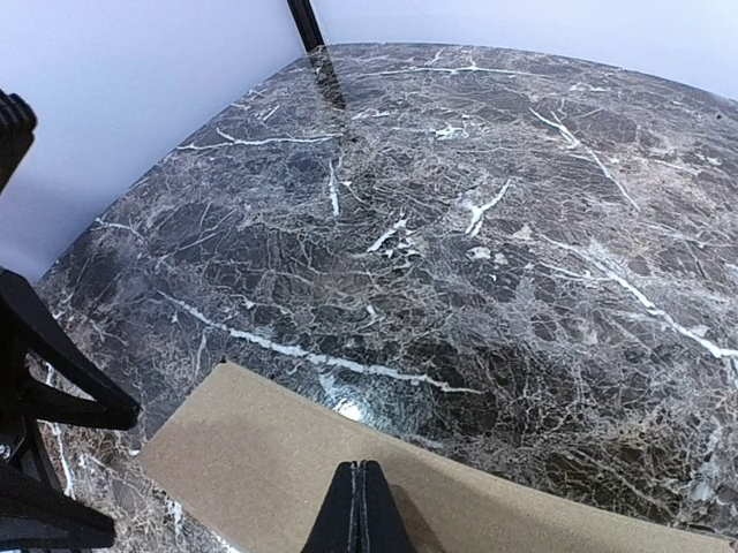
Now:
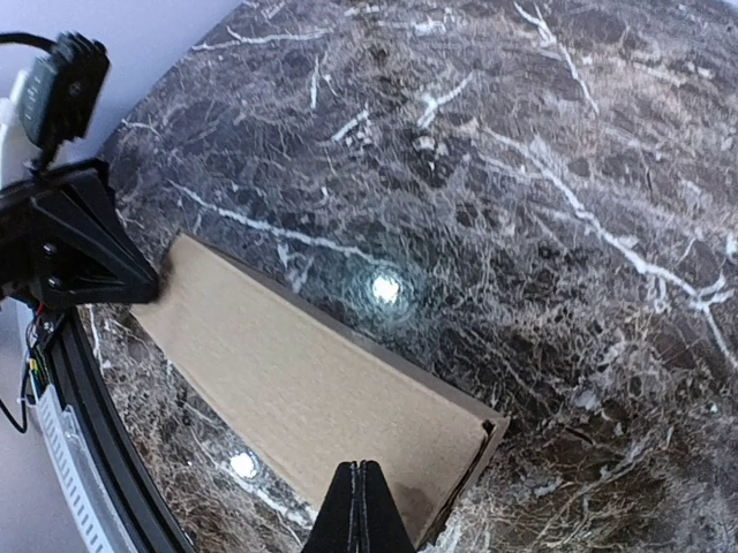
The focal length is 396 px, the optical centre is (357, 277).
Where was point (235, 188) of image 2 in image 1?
[250, 305]
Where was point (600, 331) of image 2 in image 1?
[698, 422]
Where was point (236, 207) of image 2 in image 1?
[254, 328]
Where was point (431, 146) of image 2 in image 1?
[488, 256]
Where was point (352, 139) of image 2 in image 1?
[393, 251]
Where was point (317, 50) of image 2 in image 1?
[329, 154]
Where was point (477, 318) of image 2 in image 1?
[582, 436]
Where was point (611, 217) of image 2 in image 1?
[680, 310]
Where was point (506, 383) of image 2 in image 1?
[625, 497]
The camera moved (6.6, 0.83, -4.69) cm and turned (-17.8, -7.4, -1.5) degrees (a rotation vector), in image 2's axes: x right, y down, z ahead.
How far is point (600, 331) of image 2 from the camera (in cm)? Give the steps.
Match in image 1: (698, 422)
Lens distortion: too large to triangulate
Depth: about 18.5 cm
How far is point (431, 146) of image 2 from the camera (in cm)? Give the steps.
Match in image 1: (488, 256)
Lens distortion: small
Without the rotation = (488, 256) rotated by (17.8, 7.4, 1.5) degrees = (562, 126)
Parallax in x = 562 - 431 = 131 px
Pixels from centre = 562 - 357 = 205 px
Depth = (focal length * move right - pixels from centre * move ahead) / parallax = (396 * 6.6 - 205 * (-4.69)) / 131 = (2613.6 - (-961.45)) / 131 = 3575.05 / 131 = 27.3 cm
